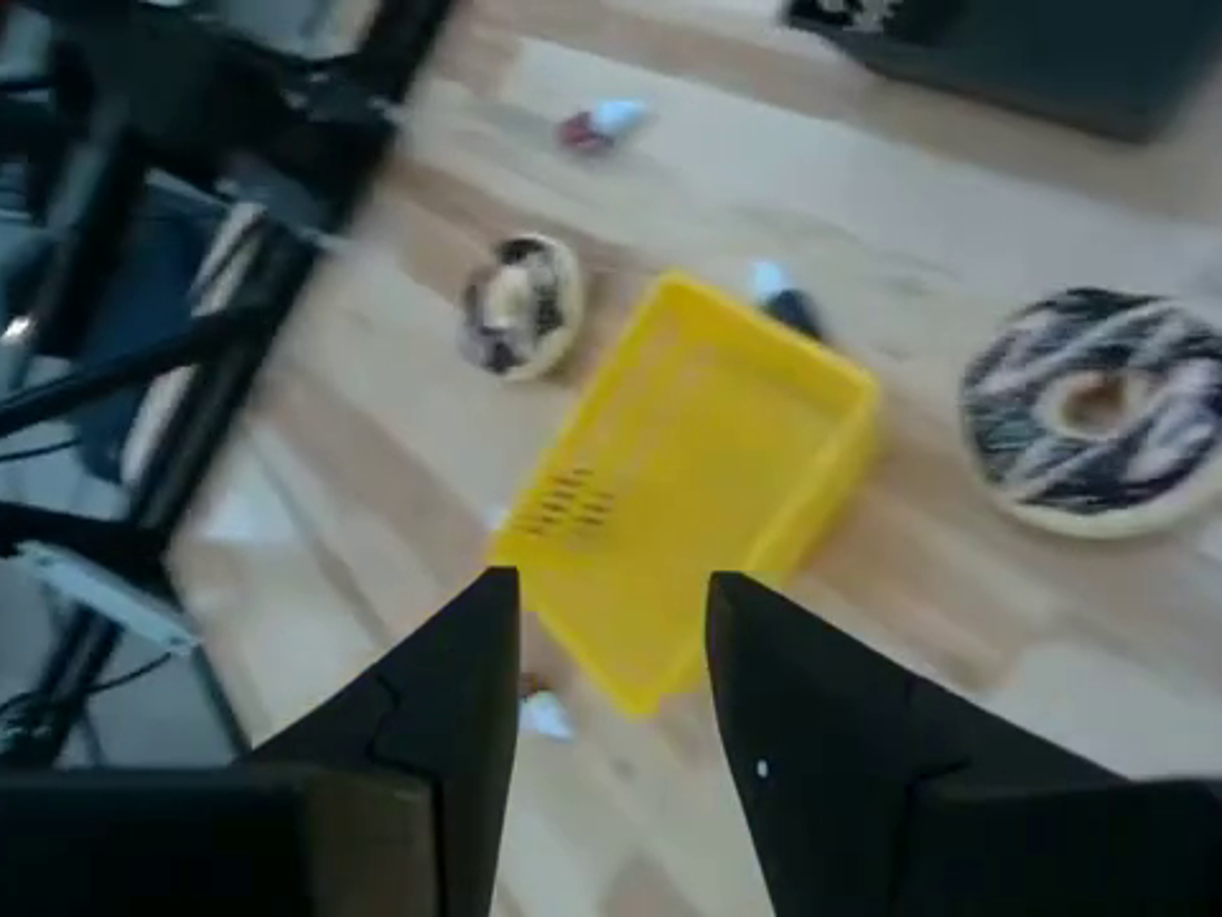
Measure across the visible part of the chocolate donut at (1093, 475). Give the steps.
Actual size ≈ 7.9 cm
Edges: (1062, 530), (1140, 296)
Apparent size = √((1140 - 1062)² + (530 - 296)²) = 247 px
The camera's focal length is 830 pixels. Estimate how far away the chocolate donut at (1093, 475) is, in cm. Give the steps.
Distance = focal length · actual size / apparent size = 830 · 7.9 / 247 = 26.5 cm
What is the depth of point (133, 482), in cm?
72.1
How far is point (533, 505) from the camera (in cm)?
37.6
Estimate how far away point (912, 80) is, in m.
0.345
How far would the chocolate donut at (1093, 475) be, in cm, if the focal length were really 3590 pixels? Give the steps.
Distance = focal length · actual size / apparent size = 3590 · 7.9 / 247 = 114.8 cm
